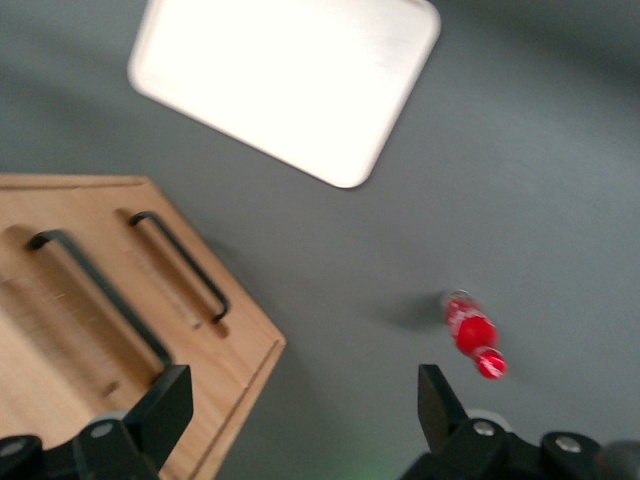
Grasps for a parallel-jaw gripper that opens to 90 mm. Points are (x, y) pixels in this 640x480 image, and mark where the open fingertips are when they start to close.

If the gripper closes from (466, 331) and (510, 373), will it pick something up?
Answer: Yes

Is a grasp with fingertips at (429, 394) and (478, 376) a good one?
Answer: No

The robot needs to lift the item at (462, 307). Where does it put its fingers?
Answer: [[452, 354], [517, 349]]

